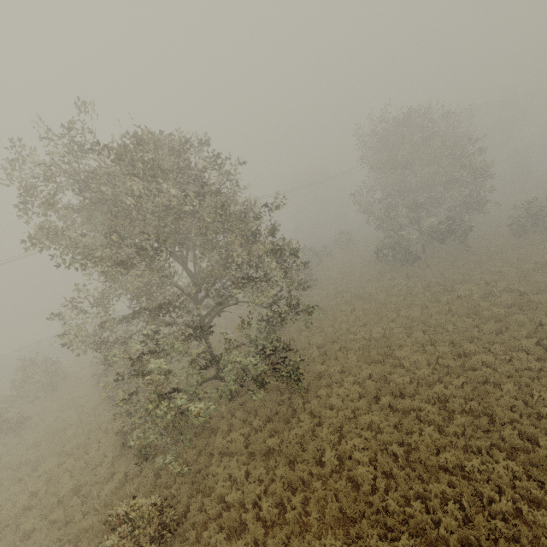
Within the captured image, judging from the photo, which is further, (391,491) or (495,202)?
(495,202)

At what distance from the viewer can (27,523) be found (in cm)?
1083

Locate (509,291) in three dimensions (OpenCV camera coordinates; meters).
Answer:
(15.65, 1.16, 18.11)

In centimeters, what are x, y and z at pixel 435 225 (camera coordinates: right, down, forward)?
(1530, -456, 2584)

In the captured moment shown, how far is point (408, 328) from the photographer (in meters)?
17.5

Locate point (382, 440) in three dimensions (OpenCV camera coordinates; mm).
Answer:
(4174, 6401, 10477)

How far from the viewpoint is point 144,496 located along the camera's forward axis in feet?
36.0

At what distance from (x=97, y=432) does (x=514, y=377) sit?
2102cm

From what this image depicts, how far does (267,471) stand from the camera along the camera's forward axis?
10.8 meters

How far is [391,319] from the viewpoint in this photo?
18.6 meters

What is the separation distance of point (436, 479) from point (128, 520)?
9732 millimetres

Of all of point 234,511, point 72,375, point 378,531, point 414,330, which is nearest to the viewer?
point 378,531

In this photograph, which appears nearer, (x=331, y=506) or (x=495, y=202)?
(x=331, y=506)

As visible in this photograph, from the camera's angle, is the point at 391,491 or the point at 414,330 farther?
the point at 414,330

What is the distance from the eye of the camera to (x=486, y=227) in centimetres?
3231

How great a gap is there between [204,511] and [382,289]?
63.0 ft

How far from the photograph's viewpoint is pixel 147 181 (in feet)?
27.4

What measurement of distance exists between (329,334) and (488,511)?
36.7ft

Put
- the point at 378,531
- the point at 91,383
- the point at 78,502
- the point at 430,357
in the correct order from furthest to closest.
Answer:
1. the point at 91,383
2. the point at 430,357
3. the point at 78,502
4. the point at 378,531

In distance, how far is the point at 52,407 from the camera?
19.7 metres
